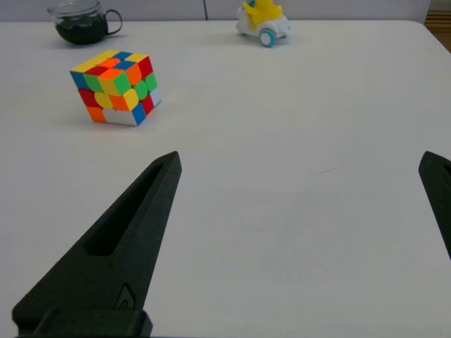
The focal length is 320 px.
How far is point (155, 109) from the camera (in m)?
0.41
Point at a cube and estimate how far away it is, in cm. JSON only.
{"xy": [114, 78], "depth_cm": 34.4}
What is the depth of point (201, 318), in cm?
22.7
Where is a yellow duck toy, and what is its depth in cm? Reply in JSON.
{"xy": [268, 13], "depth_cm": 52.0}
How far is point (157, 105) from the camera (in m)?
0.42
